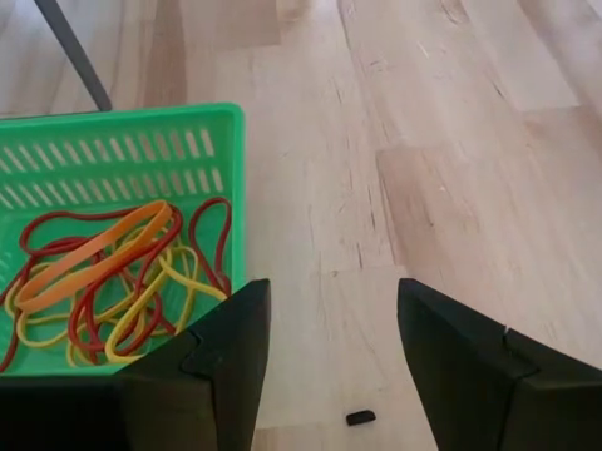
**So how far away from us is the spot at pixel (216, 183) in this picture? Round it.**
21 centimetres

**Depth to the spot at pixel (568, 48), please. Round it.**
28 centimetres

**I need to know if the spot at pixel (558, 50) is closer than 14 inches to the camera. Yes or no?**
yes

